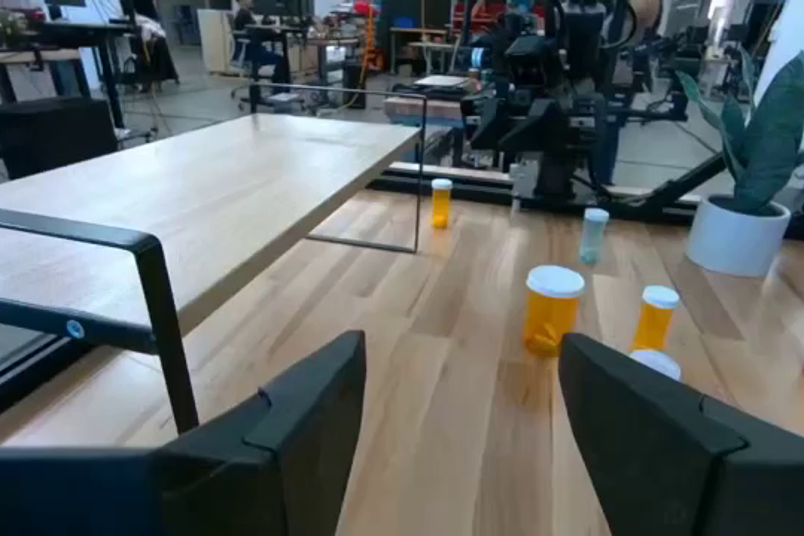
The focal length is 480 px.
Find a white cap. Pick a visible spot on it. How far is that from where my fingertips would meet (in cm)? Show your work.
Where the fingertips would meet: at (472, 356), depth ~ 11.0 cm
White cap: at (554, 282), depth ~ 38.9 cm
Forward = object depth - fingertip depth = 38.9 - 11.0 = 27.9 cm
Right of the fingertips ~ 9.2 cm
Down from the fingertips ~ -1.1 cm
Distance = sqrt(forward**2 + right**2 + down**2) = sqrt(27.9**2 + 9.2**2 + (-1.1)**2) = 29.4 cm
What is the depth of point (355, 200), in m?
0.740
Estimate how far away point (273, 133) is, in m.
0.459
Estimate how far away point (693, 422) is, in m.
0.066
